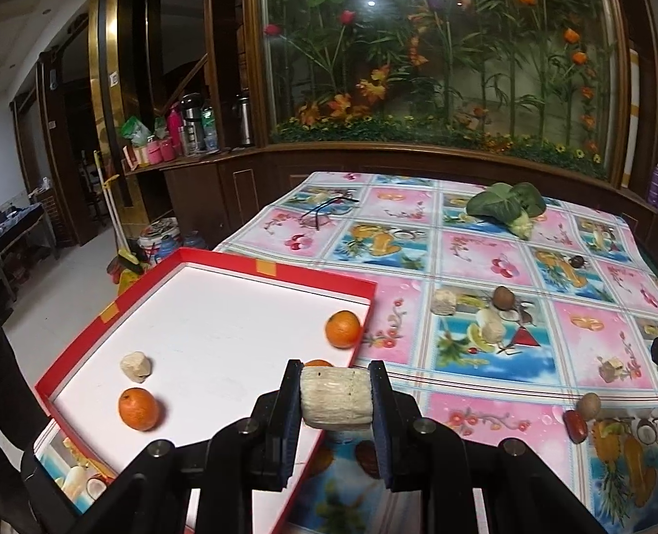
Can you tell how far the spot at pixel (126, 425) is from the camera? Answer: Its depth is about 17.5 cm.
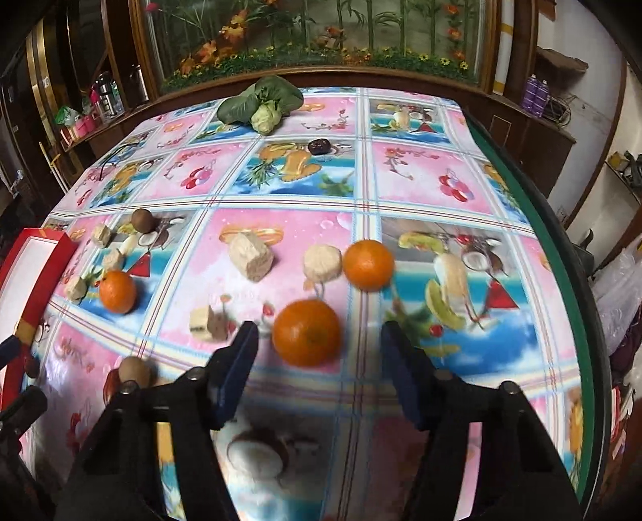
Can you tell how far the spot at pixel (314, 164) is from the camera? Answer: Its depth is about 25.0 cm.
